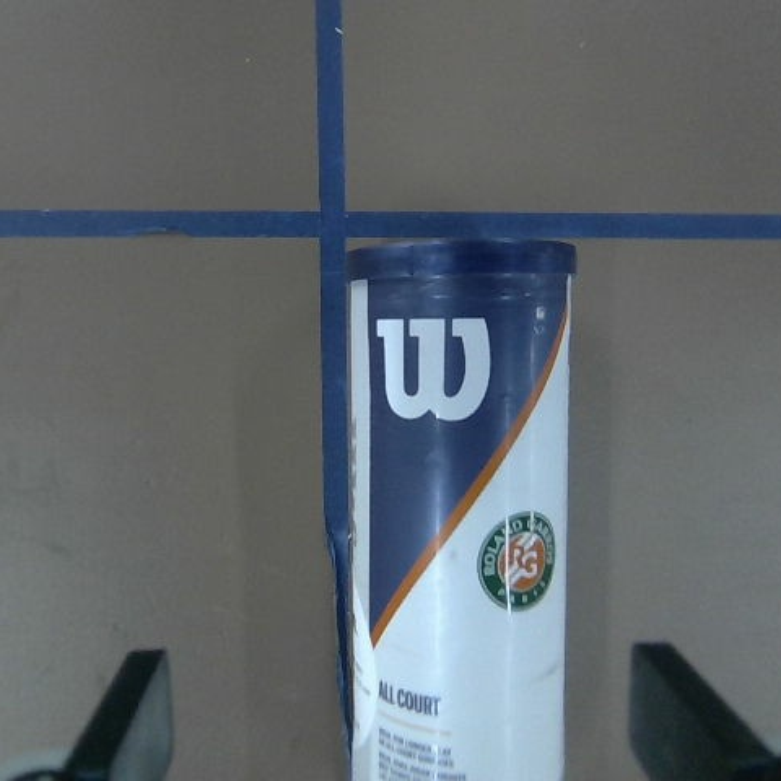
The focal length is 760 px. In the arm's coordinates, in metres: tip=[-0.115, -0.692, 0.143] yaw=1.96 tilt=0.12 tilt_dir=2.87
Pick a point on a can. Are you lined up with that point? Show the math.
Can: pixel (459, 324)
Going straight down, the gripper lands at: (354, 562)
Gap right in the image ~ 0.030 m
Gap up in the image ~ 0.075 m
Image right, in the arm's axes = (cos(yaw), sin(yaw)) = (cos(1.96), sin(1.96)) = (-0.379, 0.925)
Image up, in the arm's axes = (-sin(yaw), cos(yaw)) = (-0.925, -0.379)
Move = gap right * image right + gap up * image up = 0.030 * (-0.379, 0.925) + 0.075 * (-0.925, -0.379) = (-0.081, -0.001) m
Goal = tip + move = (-0.115, -0.692) + (-0.081, -0.001) = (-0.196, -0.693) m
Length of the move = sqrt((-0.081)**2 + (-0.001)**2) = 0.081 m
Lined up (within 0.02 m)? 0.081 >= 0.02, so no
